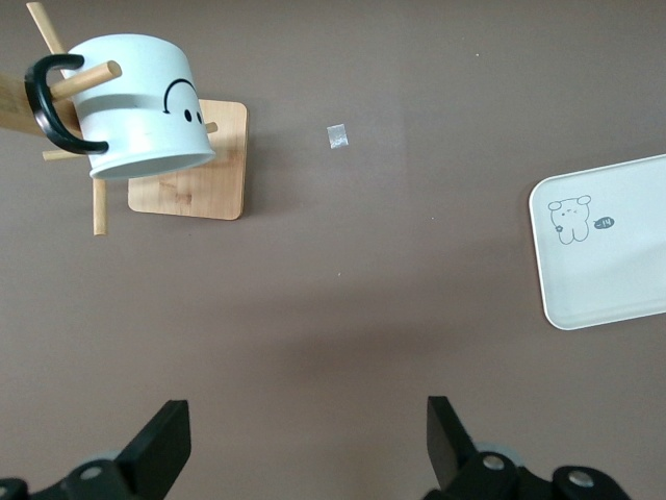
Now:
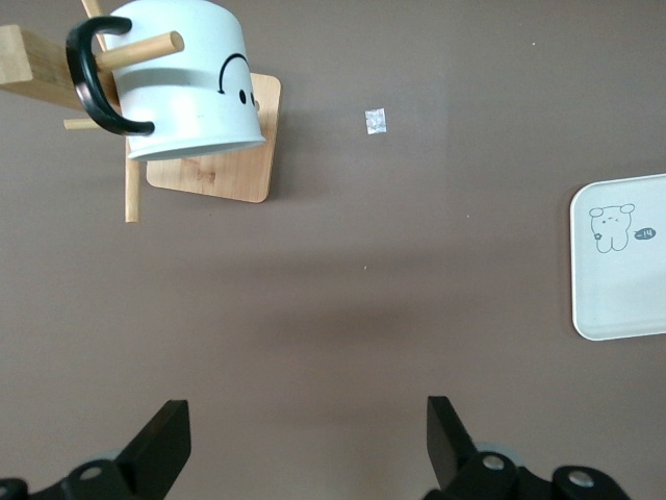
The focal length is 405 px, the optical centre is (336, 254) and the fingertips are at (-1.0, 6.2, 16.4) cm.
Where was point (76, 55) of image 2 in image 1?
[33, 87]
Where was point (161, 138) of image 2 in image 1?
[115, 154]
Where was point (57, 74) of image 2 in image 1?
[18, 104]
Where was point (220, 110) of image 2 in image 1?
[166, 128]
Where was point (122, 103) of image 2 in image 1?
[82, 128]
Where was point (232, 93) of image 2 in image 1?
[177, 113]
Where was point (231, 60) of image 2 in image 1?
[175, 85]
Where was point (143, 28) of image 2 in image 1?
[92, 62]
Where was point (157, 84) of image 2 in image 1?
[108, 109]
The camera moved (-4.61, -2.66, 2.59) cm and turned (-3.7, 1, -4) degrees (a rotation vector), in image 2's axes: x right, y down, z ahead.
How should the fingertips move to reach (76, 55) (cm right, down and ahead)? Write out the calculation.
Same point in image 1: (33, 87)
Lens distortion: small
Corrected for the turn = (33, 87) rotated by (3.7, -1, 4) degrees = (26, 31)
Disparity in x = 26 − 76 = -50 px
Pixels from centre = 26 − 336 = -310 px
Depth = (focal length × move right − pixels from centre × move ahead) / disparity = (405 × (-4.61) − (-310) × 2.59) / (-50) = (-1867.05 − (-802.9)) / (-50) = -1064.15 / (-50) = 21.3 cm
Right of the camera ≈ -13.8 cm
Down from the camera ≈ -10.6 cm
From the fingertips = (right, down, depth) − fingertips = (-13.8, -10.6, 21.3) − (-1.0, 6.2, 16.4) = (-12.8, -16.8, 4.9) cm
Would closing now pinch that exact spot? no
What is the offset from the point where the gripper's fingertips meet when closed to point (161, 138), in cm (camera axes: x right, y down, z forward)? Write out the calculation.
Same point in image 1: (115, 154)
Lens distortion: small
Corrected for the turn = (115, 154) rotated by (3.7, -1, 4) degrees = (110, 109)
Disparity in x = 110 − 161 = -51 px
Pixels from centre = 110 − 336 = -226 px
Depth = (focal length × move right − pixels from centre × move ahead) / disparity = (405 × (-4.61) − (-226) × 2.59) / (-51) = (-1867.05 − (-585.34)) / (-51) = -1281.71 / (-51) = 25.1 cm
Right of the camera = (x − centre x) × depth / focal length = (161 − 336) × 25.1 / 405 = -10.8 cm
Down from the camera = (y − centre y) × depth / focal length = (138 − 254) × 25.1 / 405 = -7.2 cm
From the fingertips = (right, down, depth) − fingertips = (-10.8, -7.2, 25.1) − (-1.0, 6.2, 16.4) = (-9.8, -13.4, 8.7) cm
Would closing now pinch that exact spot? no
